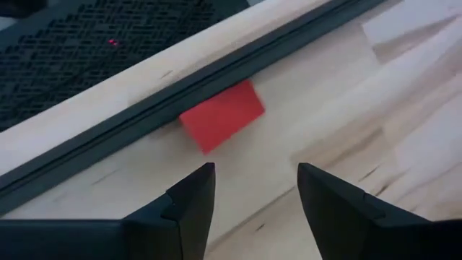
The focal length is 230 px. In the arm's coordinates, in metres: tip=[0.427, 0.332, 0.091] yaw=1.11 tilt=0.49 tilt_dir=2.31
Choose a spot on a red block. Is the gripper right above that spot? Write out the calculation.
Red block: pixel (227, 112)
Spot straight below the gripper: (228, 166)
Gap right in the picture ~ -0.006 m
Gap up in the picture ~ 0.038 m
Picture right, in the arm's axes = (cos(yaw), sin(yaw)) = (cos(1.11), sin(1.11)) = (0.445, 0.896)
Picture up, in the arm's axes = (-sin(yaw), cos(yaw)) = (-0.896, 0.445)
Move = gap right * picture right + gap up * picture up = -0.006 * (0.445, 0.896) + 0.038 * (-0.896, 0.445) = (-0.037, 0.012) m
Target = tip + move = (0.427, 0.332) + (-0.037, 0.012) = (0.390, 0.344) m
Distance to move = sqrt((-0.037)**2 + 0.012**2) = 0.039 m
Lined up (within 0.02 m)? 0.039 >= 0.02, so no
